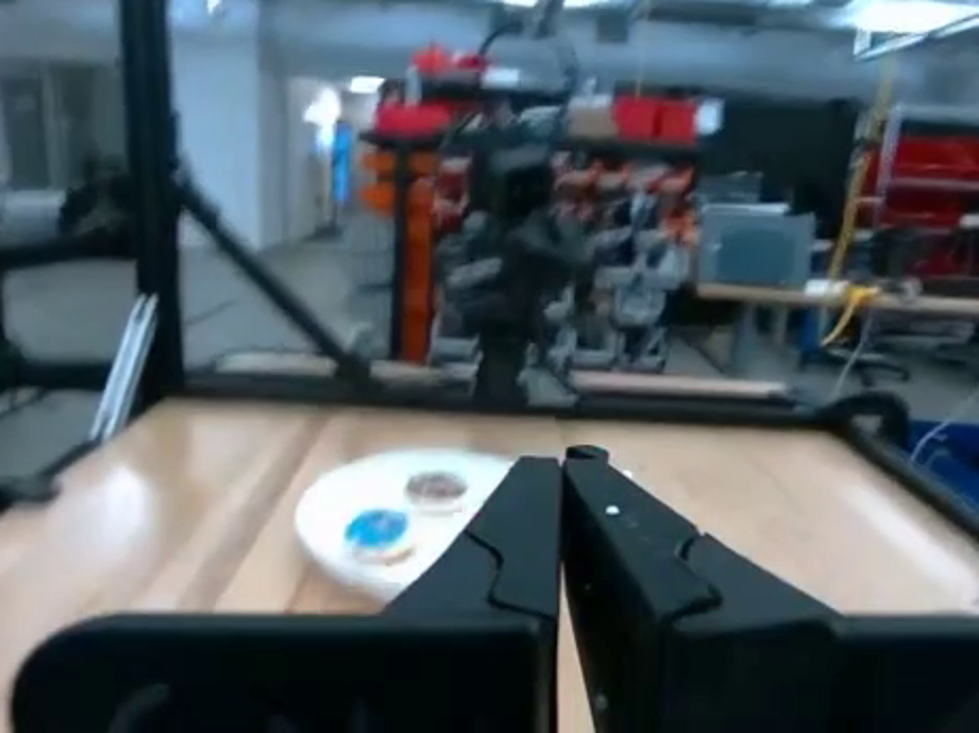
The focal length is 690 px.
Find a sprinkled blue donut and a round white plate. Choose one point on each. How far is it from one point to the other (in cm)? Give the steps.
Sprinkled blue donut: at (376, 528), depth ≈ 45.1 cm
Round white plate: at (357, 488), depth ≈ 50.4 cm
Gap in the image plane ≈ 2.8 cm
Depth gap = 50.4 − 45.1 = 5.3 cm
Straight-line distance = √(gap in the image plane² + depth gap²) = √(2.8² + 5.3²) = 6.0 cm
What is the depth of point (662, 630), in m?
0.060
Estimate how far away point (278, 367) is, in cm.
78.5
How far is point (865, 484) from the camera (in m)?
0.607
